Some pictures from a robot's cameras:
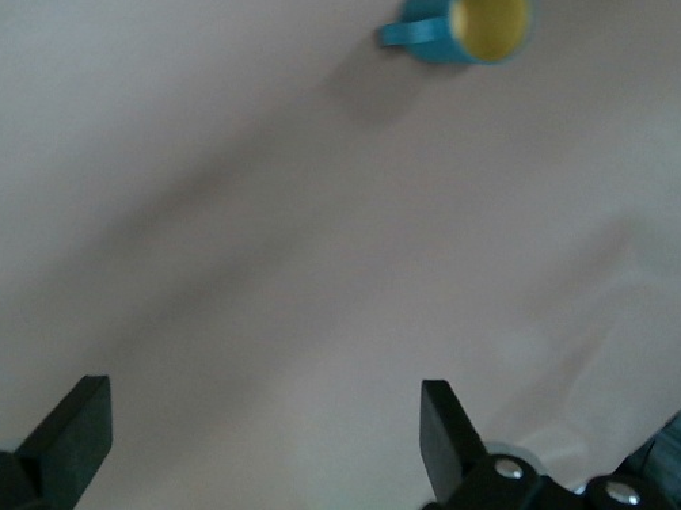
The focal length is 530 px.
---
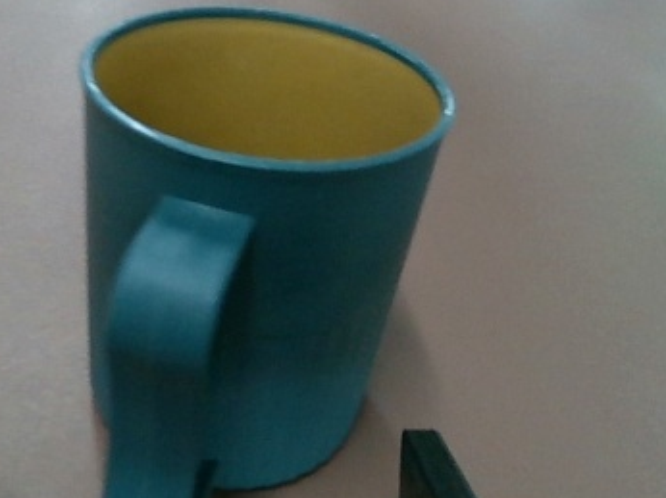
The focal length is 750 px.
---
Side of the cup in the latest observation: left.
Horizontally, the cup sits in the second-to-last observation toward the right.
